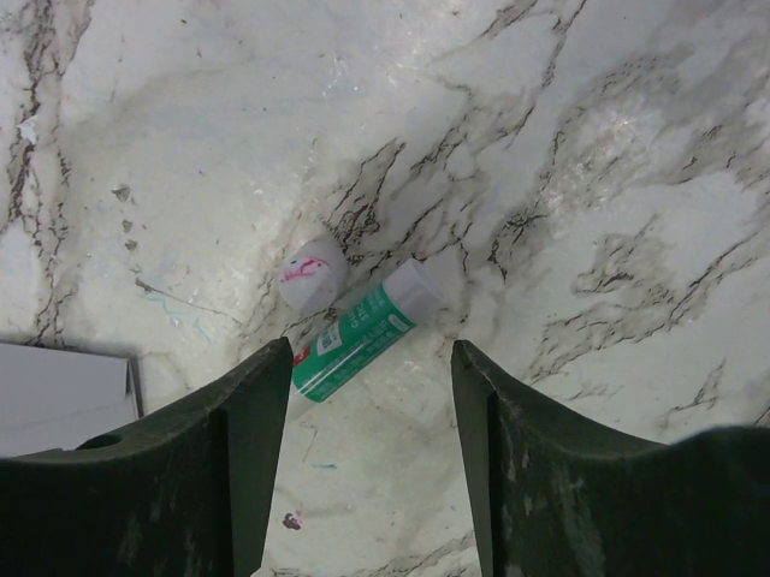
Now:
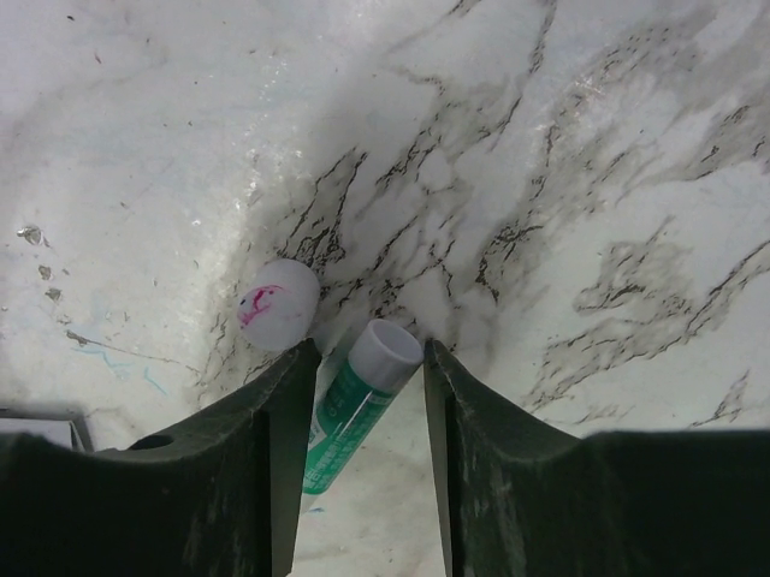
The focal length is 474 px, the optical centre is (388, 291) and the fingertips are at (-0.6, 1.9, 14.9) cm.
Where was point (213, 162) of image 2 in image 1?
[279, 142]
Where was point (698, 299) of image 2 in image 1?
[680, 290]
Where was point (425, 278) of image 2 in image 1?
[445, 253]
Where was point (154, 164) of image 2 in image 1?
[231, 140]
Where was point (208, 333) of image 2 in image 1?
[255, 290]
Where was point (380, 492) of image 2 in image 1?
[389, 453]
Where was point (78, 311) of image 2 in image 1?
[149, 262]
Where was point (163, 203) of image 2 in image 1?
[233, 174]
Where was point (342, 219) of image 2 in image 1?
[379, 197]
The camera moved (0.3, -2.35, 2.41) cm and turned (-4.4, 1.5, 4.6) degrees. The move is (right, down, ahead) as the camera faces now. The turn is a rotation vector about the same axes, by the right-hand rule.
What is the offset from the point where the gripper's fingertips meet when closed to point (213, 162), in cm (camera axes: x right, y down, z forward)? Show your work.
Match in image 1: (279, 142)
Lens distortion: small
Without the rotation = (279, 142) rotated by (4.4, -1.5, -4.6) degrees = (249, 110)
Shift in y = 110 - 162 = -52 px
Pixels from centre = 110 - 291 = -181 px
Depth = (focal length × move down - pixels from centre × move ahead) / shift = (474 × (-2.35) - (-181) × 2.41) / (-52) = (-1113.9 - (-436.21)) / (-52) = -677.69 / (-52) = 13.0 cm
Right of the camera = (x - centre x) × depth / focal length = (213 - 388) × 13.0 / 474 = -4.8 cm
Down from the camera = (y - centre y) × depth / focal length = (162 - 291) × 13.0 / 474 = -3.5 cm
From the fingertips = (right, down, depth) - fingertips = (-4.8, -3.5, 13.0) - (-0.6, 1.9, 14.9) = (-4.2, -5.4, -1.9) cm
Would the fingertips close on that exact spot? no
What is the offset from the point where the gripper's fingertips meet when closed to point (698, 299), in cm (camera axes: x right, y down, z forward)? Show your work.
Match in image 1: (680, 290)
Lens distortion: small
Without the rotation = (680, 290) rotated by (4.4, -1.5, -4.6) degrees = (662, 231)
Shift in y = 231 - 299 = -68 px
Pixels from centre = 231 - 291 = -60 px
Depth = (focal length × move down - pixels from centre × move ahead) / shift = (474 × (-2.35) - (-60) × 2.41) / (-68) = (-1113.9 - (-144.6)) / (-68) = -969.3 / (-68) = 14.3 cm
Right of the camera = (x - centre x) × depth / focal length = (698 - 388) × 14.3 / 474 = 9.4 cm
Down from the camera = (y - centre y) × depth / focal length = (299 - 291) × 14.3 / 474 = 0.2 cm
From the fingertips = (right, down, depth) - fingertips = (9.4, 0.2, 14.3) - (-0.6, 1.9, 14.9) = (10.0, -1.7, -0.6) cm
Would the fingertips close on that exact spot? no
